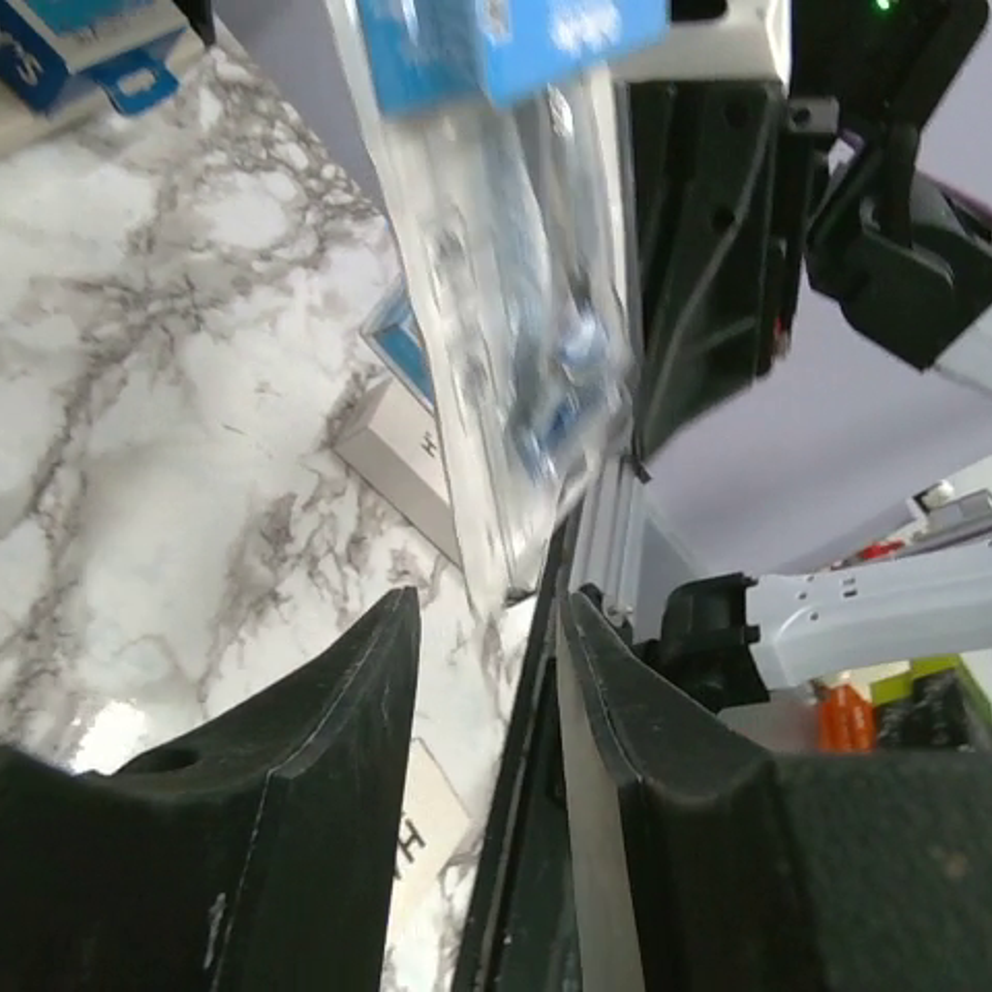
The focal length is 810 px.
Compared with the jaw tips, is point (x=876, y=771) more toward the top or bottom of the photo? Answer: bottom
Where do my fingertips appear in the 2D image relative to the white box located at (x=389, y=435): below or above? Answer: below
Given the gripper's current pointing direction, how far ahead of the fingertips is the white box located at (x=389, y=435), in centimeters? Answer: 27.2 cm
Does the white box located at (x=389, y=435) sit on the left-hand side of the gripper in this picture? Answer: yes
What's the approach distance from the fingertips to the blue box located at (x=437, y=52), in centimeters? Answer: 6.8 cm
